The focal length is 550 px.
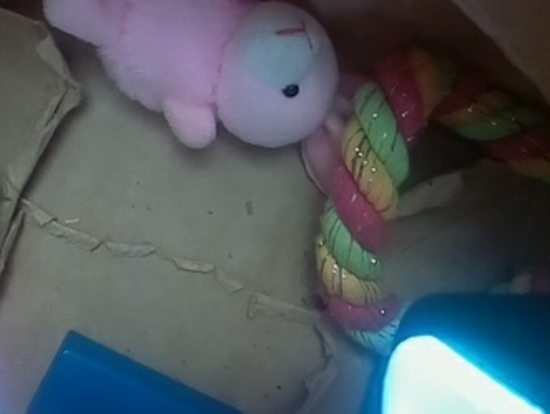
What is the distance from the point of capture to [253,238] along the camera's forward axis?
0.584 ft

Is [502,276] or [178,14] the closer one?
[178,14]

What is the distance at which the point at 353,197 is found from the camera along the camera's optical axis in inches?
5.77

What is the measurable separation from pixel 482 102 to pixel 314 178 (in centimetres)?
5.2

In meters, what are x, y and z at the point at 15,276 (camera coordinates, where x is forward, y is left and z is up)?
(0.155, 0.076, -0.022)

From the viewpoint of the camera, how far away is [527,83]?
0.164 meters

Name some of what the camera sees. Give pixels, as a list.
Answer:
- multicolored rope (376,202)

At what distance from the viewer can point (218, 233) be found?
17.5 cm

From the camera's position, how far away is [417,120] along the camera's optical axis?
0.146 meters

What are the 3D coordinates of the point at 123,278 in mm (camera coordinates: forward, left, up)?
(166, 45, -22)

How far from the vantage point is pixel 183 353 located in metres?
0.172

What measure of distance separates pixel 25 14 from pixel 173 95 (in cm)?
5.5

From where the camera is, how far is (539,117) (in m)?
0.170

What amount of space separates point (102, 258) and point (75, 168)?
29 millimetres

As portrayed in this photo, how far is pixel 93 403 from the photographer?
0.157 meters

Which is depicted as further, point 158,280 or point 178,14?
point 158,280
